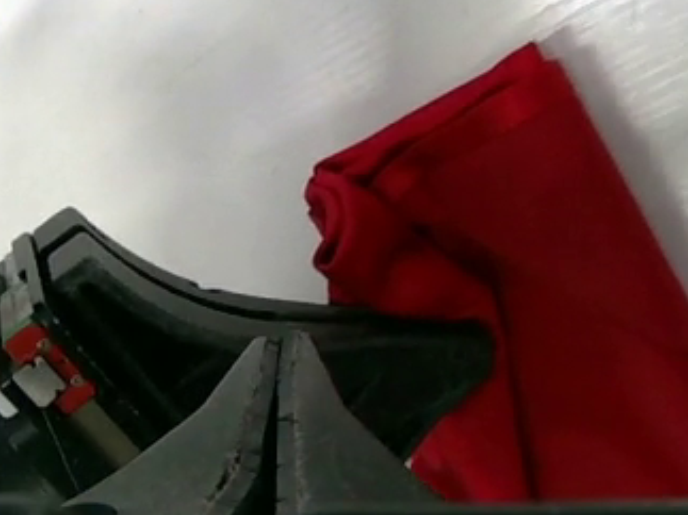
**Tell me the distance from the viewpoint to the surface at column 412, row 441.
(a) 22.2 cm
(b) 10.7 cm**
a

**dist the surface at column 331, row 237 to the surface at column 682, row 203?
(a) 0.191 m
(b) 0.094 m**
b

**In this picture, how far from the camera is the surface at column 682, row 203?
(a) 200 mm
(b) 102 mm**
a

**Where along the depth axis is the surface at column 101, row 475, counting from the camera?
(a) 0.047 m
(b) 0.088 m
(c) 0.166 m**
c

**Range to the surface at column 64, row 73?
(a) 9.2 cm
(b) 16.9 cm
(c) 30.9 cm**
c

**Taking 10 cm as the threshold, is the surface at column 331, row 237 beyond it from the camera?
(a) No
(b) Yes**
b

